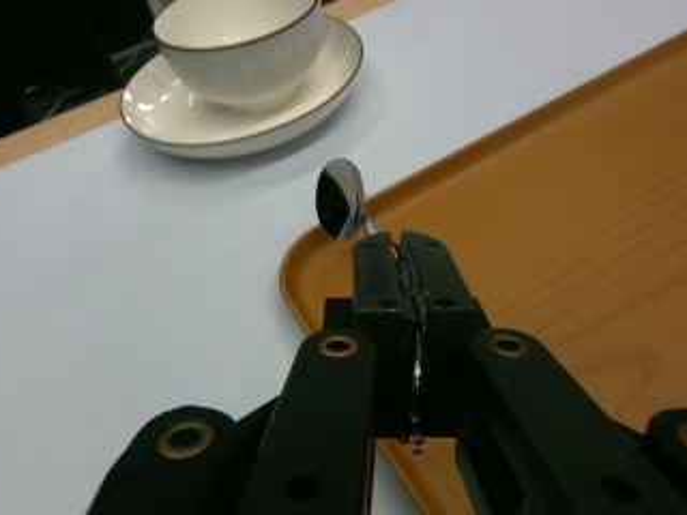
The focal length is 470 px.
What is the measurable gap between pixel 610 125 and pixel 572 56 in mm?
91

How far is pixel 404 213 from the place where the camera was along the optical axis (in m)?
0.262

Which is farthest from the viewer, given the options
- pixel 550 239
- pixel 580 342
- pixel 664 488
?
pixel 550 239

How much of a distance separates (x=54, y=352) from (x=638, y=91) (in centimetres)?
38.1

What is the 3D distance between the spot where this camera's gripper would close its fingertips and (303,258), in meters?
0.139

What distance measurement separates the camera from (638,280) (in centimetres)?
21.1

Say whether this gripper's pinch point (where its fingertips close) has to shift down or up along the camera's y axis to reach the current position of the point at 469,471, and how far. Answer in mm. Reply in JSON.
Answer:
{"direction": "down", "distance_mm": 33}

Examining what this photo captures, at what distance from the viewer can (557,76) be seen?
0.328m

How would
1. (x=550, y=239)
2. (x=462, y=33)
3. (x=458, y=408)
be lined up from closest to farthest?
1. (x=458, y=408)
2. (x=550, y=239)
3. (x=462, y=33)

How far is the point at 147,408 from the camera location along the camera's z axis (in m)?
0.215

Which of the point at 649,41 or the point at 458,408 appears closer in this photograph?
the point at 458,408

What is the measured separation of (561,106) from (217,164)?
0.752 ft

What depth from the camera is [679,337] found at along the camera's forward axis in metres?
0.191

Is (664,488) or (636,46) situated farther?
(636,46)

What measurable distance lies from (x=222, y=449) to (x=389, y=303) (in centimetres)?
3.9

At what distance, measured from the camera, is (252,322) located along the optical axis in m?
0.235

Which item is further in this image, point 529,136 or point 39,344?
point 529,136

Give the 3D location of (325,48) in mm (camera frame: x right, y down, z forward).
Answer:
(-14, -162, 360)

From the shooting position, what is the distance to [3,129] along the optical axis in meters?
1.357

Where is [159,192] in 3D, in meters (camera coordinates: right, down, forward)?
(-0.124, -0.044, 0.317)

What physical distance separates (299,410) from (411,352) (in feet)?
0.093

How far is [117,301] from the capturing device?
26.0 cm

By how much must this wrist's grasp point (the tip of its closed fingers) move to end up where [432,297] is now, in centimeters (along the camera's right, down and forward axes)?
(0.4, 0.5, -2.8)

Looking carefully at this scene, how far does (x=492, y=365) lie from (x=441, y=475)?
0.124m

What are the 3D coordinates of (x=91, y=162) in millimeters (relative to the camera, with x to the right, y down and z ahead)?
(-191, -72, 355)

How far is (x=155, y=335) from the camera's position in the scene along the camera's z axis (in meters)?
0.240

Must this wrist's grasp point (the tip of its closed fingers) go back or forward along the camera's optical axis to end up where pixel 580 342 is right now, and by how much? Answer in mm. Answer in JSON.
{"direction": "forward", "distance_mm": 86}
